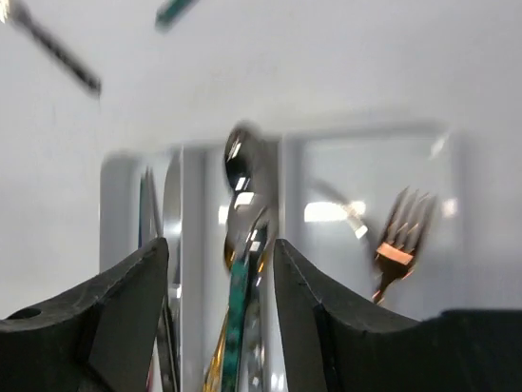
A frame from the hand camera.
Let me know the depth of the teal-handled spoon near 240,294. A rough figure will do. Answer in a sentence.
The distance from the camera to the teal-handled spoon near 240,294 is 265 mm.
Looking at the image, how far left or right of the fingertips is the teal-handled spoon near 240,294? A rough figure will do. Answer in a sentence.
The side-to-side move that centers the gripper on the teal-handled spoon near 240,294 is 10 mm right.
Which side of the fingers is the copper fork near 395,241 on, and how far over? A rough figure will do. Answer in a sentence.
I need to move sideways to line up with the copper fork near 395,241, and the move is 110 mm right.
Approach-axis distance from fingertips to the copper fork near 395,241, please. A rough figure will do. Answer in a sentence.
The forward offset of the copper fork near 395,241 from the gripper's fingertips along the gripper's axis is 54 mm.
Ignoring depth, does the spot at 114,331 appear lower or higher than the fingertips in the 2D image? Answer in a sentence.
The spot at 114,331 is lower in the 2D image.
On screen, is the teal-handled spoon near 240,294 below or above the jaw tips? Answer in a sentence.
The teal-handled spoon near 240,294 appears below the jaw tips in the photo.
